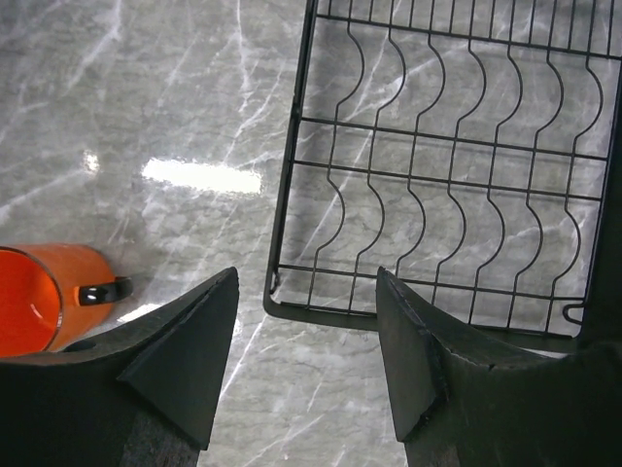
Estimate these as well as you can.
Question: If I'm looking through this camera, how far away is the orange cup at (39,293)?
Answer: 338 millimeters

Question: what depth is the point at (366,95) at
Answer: 350 millimeters

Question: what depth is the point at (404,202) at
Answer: 352 millimeters

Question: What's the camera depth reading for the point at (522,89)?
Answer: 352 millimeters

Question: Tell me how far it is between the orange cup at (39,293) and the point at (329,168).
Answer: 284 millimeters

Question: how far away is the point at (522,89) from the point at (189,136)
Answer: 311 millimeters

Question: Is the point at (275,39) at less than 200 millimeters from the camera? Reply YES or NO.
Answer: NO

